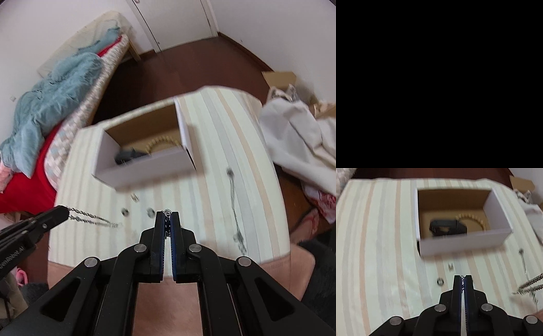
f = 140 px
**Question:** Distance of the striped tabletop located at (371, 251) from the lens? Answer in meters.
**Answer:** 0.283 m

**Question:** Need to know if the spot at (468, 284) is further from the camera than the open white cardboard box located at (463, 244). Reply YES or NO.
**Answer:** NO

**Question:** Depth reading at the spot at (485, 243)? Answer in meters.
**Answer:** 0.285 m

